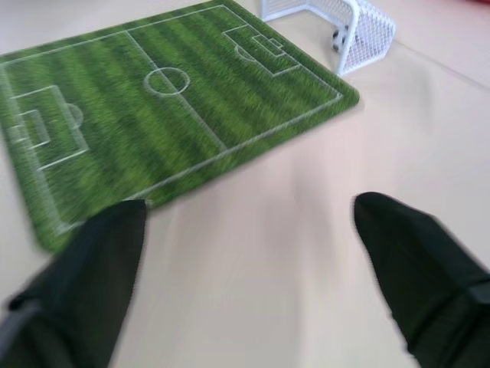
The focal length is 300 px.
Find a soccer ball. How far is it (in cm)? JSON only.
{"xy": [339, 36], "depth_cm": 26.4}
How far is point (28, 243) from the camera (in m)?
0.152
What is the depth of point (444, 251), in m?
0.065
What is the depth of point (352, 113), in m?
0.230
